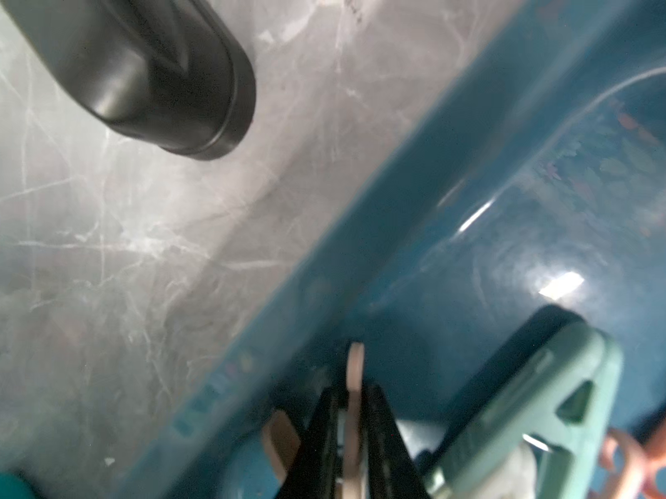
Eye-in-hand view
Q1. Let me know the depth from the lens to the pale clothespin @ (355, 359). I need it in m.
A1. About 0.089m.

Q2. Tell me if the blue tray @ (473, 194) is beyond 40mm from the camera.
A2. Yep.

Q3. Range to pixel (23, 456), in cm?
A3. About 15.1cm.

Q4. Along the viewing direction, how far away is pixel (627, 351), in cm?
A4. About 7.3cm.

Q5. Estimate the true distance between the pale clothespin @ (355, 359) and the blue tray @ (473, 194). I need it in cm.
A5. About 5.8cm.

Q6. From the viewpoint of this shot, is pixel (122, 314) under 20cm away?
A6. Yep.

